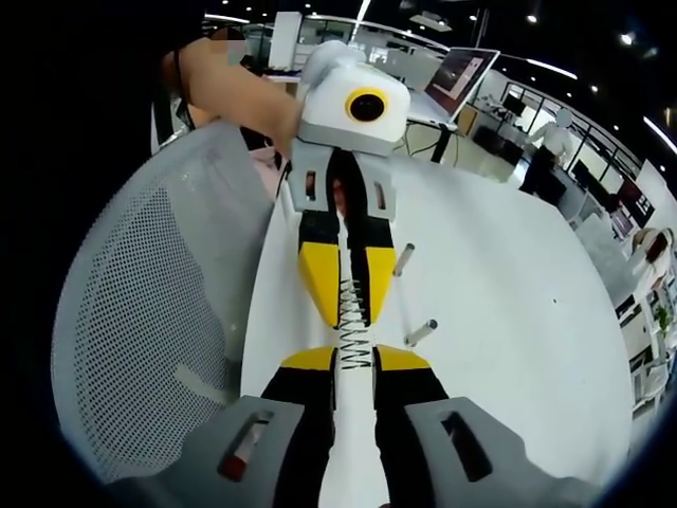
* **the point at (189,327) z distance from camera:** 172 millimetres
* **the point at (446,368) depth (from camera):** 229 millimetres
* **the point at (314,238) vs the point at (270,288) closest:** the point at (314,238)
